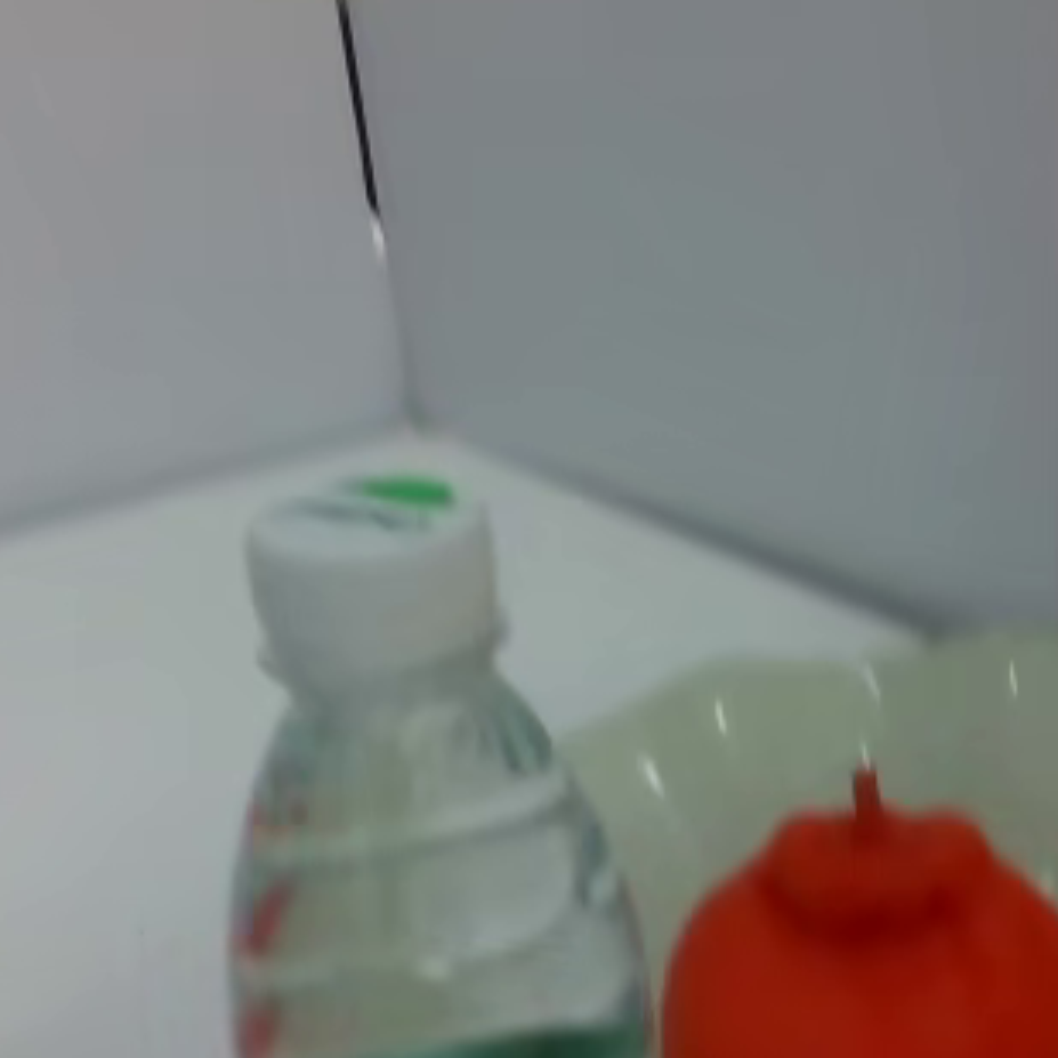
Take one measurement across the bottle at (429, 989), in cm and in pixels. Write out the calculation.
Actual size: about 5.8 cm
Endpoints: (230, 1009), (643, 968)
Size in the image = sqrt((643 - 230)^2 + (1009 - 968)^2) = 415 px
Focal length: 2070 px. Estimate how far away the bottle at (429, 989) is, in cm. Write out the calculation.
Distance = focal length * actual size / size in the image = 2070 * 5.8 / 415 = 28.9 cm
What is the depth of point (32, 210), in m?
0.812
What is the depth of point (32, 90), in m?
0.798
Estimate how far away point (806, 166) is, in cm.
64.5
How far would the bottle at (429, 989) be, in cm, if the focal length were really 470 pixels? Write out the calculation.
Distance = focal length * actual size / size in the image = 470 * 5.8 / 415 = 6.6 cm
